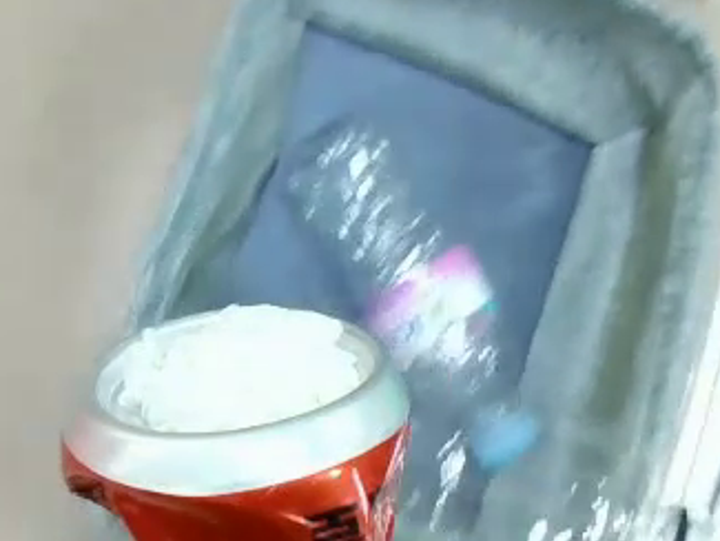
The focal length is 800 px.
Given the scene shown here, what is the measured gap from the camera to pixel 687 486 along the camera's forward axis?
548mm

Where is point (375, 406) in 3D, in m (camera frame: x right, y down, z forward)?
(0.002, 0.019, 0.110)

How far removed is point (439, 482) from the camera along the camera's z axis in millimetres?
377

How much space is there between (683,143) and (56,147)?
12.11 inches

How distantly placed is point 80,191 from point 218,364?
0.29 m

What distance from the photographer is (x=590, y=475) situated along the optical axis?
1.138ft

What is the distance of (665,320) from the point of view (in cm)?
33.7

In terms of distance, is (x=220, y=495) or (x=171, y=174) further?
(x=171, y=174)

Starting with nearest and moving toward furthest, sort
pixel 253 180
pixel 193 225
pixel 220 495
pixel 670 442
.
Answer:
1. pixel 220 495
2. pixel 193 225
3. pixel 670 442
4. pixel 253 180

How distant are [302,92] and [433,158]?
2.87 inches

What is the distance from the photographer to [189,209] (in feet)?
0.90

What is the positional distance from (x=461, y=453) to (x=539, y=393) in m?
0.05

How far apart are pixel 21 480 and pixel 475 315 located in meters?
0.23

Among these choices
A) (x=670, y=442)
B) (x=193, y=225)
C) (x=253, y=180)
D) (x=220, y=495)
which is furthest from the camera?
(x=253, y=180)

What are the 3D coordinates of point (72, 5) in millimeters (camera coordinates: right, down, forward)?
(-148, -144, 393)

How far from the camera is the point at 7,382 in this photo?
14.27 inches

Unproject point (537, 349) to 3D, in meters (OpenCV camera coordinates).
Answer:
(0.089, 0.038, 0.395)

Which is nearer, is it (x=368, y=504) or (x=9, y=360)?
(x=368, y=504)

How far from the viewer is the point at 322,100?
0.40m

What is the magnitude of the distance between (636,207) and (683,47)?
0.284 ft

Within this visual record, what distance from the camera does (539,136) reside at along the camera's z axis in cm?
41.1

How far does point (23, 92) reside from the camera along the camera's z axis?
383 millimetres
